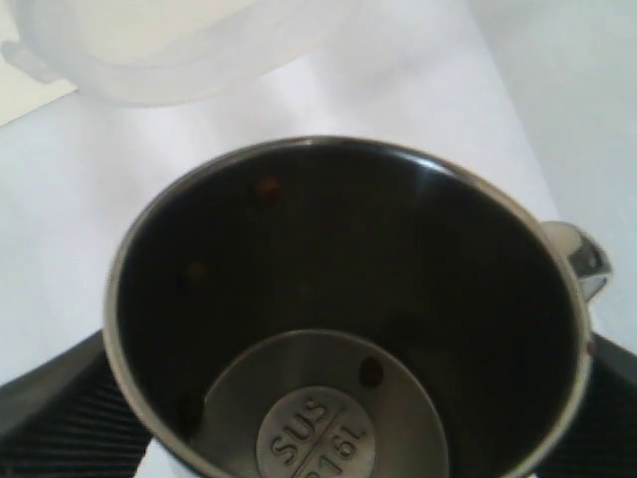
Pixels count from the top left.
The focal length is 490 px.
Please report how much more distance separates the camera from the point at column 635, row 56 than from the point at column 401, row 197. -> 29.8 centimetres.
